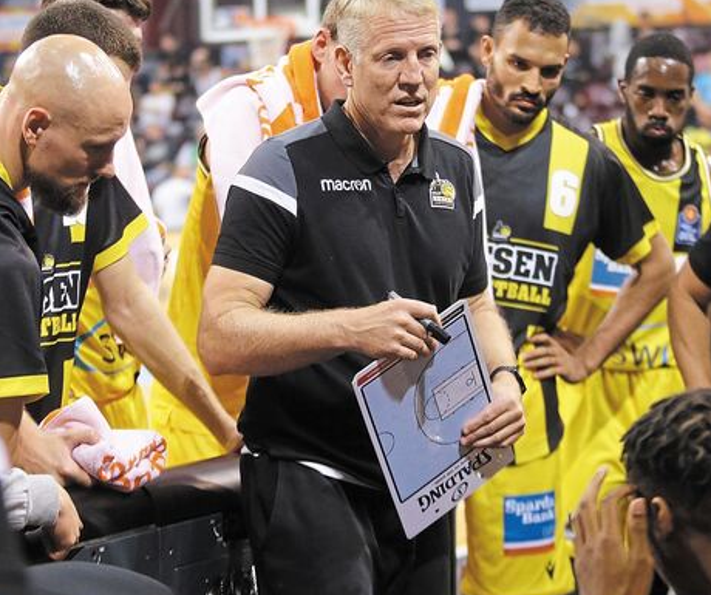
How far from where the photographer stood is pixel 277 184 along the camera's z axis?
3.32 metres

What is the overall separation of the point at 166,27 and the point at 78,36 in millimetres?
17538

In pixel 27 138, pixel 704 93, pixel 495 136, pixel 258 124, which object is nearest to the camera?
pixel 27 138

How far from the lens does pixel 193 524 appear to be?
3.40 metres

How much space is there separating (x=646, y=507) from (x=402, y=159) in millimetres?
1092

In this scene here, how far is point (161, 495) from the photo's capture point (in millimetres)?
3326

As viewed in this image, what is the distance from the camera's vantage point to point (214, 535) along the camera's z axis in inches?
137

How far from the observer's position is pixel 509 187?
5.51 meters

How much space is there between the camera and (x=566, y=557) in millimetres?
5763

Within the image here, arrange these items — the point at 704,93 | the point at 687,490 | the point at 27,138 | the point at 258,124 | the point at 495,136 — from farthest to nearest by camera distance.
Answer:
the point at 704,93 → the point at 495,136 → the point at 258,124 → the point at 27,138 → the point at 687,490

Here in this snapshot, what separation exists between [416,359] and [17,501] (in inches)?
36.6

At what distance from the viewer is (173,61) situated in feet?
66.9

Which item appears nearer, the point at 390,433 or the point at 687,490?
the point at 687,490

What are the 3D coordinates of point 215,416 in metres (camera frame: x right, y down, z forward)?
(-0.38, 0.32, 4.15)

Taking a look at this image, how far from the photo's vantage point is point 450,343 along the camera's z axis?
333 cm

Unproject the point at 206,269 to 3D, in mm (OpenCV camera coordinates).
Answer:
(-459, -86, 4727)

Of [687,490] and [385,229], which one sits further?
[385,229]

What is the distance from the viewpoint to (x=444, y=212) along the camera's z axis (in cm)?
349

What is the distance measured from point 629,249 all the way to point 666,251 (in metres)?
0.15

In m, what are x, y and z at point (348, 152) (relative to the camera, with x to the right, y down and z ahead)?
(-0.02, -0.32, 3.40)

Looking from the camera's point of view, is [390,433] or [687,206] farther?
[687,206]

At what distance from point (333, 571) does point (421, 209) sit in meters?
0.82

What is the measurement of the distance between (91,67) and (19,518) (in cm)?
106
